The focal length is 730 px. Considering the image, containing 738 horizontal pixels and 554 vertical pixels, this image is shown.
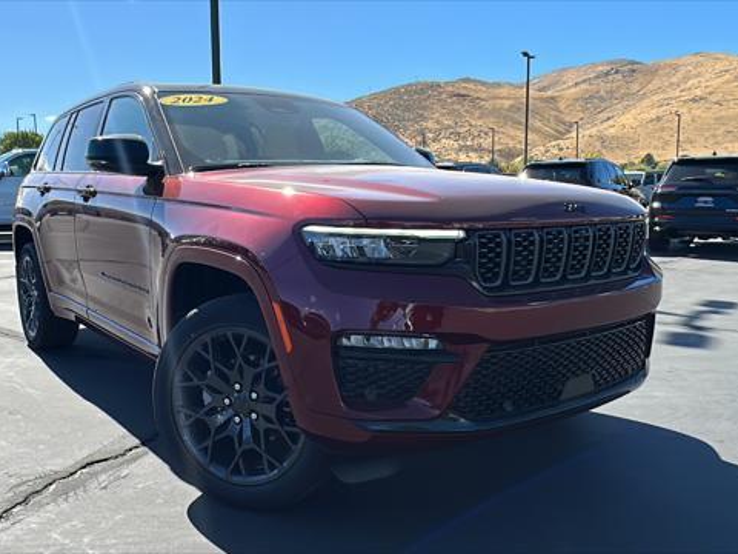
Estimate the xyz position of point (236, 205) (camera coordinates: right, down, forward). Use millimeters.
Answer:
(-524, -281, 2867)

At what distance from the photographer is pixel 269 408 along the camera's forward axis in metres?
2.78

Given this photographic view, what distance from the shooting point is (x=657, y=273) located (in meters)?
3.39

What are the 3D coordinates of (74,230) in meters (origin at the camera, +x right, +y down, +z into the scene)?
(-1.78, -0.28, 4.35)

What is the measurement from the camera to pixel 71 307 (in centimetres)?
456

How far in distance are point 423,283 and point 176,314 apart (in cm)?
131

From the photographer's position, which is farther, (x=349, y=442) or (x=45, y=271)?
(x=45, y=271)

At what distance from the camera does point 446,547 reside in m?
2.67

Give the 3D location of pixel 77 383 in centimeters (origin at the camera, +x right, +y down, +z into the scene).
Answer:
(-187, 69, 463)

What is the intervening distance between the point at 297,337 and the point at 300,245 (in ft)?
1.04

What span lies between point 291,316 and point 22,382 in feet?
9.72

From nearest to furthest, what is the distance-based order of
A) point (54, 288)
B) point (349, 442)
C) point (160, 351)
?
point (349, 442) → point (160, 351) → point (54, 288)

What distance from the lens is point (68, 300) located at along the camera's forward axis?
4.61 metres

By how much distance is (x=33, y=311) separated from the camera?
537 cm

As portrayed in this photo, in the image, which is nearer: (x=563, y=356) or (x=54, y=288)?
(x=563, y=356)

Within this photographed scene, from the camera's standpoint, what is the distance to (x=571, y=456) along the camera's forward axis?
3530 millimetres

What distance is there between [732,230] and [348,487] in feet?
34.6

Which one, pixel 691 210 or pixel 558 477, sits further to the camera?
pixel 691 210

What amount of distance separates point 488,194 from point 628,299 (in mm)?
755

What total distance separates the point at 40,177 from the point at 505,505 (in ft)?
12.7

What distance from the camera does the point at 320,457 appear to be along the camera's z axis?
8.73ft

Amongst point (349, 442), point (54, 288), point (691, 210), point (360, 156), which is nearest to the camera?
point (349, 442)

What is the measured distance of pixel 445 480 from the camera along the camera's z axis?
3225 mm
